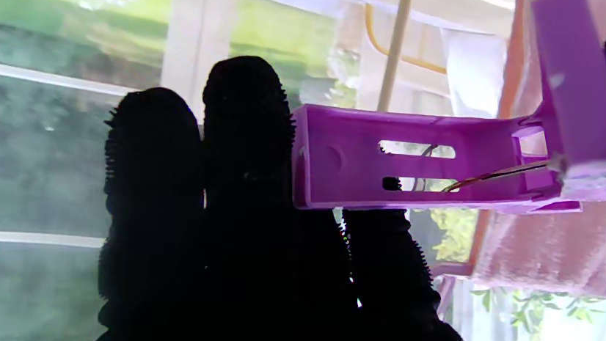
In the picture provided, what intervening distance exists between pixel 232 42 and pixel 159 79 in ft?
0.391

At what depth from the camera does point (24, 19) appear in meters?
0.542

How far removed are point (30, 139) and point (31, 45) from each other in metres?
0.121

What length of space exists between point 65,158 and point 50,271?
0.513 ft

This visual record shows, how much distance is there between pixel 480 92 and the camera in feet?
2.418

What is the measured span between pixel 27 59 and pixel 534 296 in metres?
0.974

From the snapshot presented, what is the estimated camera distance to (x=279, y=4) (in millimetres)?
632

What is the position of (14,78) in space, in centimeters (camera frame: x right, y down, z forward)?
(-36.4, -11.7, 55.0)

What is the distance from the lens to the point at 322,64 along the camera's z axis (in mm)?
654

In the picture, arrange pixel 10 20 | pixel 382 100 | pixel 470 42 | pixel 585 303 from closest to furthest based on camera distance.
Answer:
pixel 382 100 < pixel 10 20 < pixel 470 42 < pixel 585 303

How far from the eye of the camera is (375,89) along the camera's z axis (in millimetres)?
679

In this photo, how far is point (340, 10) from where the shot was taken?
0.658m

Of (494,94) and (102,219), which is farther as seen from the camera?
(494,94)

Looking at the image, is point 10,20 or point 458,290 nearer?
point 10,20

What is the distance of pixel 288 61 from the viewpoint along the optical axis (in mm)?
639

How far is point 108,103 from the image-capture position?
0.583 m

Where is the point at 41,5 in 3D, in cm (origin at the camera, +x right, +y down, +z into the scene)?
(-32.9, -21.0, 54.5)

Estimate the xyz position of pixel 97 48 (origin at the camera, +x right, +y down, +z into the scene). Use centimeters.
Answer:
(-27.4, -16.5, 57.4)

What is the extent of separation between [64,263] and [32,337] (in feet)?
0.359

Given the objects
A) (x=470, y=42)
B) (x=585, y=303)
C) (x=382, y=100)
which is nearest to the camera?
(x=382, y=100)

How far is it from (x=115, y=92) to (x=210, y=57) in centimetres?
13.7

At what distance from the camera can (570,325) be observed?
2.719ft
